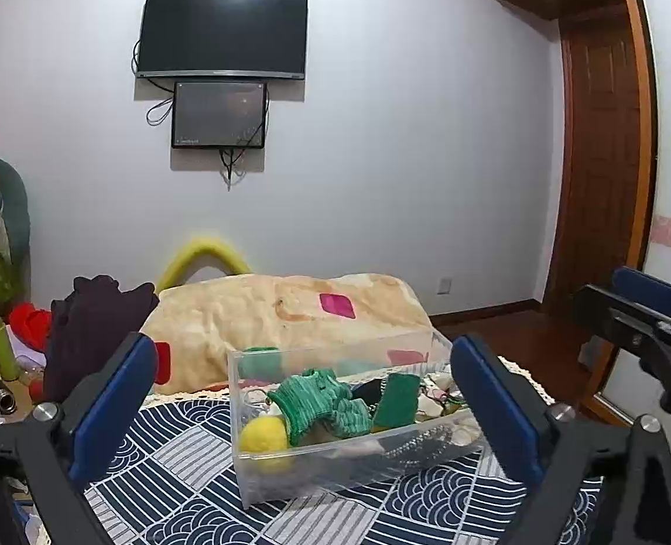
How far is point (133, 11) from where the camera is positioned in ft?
3.551

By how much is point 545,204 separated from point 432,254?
99.4 cm

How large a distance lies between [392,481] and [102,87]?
1678 millimetres

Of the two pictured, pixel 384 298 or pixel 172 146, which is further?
pixel 172 146

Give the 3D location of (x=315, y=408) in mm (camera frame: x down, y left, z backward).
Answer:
(108, 14, -270)

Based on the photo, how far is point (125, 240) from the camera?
4.632 ft

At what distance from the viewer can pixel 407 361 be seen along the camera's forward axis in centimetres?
44.7

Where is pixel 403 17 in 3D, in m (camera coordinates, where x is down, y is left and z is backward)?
(-1.264, -0.376, -1.464)

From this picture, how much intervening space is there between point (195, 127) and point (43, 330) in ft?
3.197

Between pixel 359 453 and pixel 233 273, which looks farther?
pixel 233 273

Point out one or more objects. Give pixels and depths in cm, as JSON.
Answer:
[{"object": "patterned bedspread", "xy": [245, 535], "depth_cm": 23.4}]

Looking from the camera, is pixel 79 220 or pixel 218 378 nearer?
pixel 218 378

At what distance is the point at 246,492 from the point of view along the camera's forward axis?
0.254 metres

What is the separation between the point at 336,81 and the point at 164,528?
167.0cm

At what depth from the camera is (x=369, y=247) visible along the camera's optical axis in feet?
5.879

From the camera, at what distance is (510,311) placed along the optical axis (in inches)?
90.14

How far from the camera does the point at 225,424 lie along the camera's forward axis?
37.1 centimetres

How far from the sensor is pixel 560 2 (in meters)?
1.411
